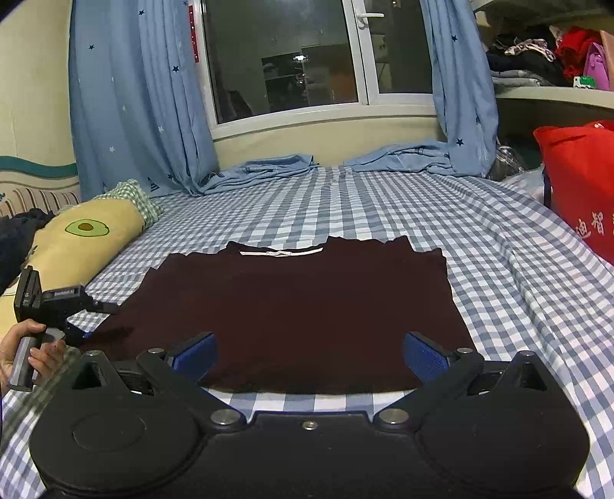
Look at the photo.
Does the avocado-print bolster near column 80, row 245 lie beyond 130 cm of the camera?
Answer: No.
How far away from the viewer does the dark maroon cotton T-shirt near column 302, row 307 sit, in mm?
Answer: Approximately 390 mm.
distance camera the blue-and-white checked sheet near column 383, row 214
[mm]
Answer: Approximately 702 mm.
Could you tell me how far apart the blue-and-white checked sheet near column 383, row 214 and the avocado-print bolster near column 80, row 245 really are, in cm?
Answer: Approximately 83 cm.
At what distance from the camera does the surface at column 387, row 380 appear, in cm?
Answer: Approximately 27 cm.
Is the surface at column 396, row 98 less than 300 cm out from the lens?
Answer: Yes.
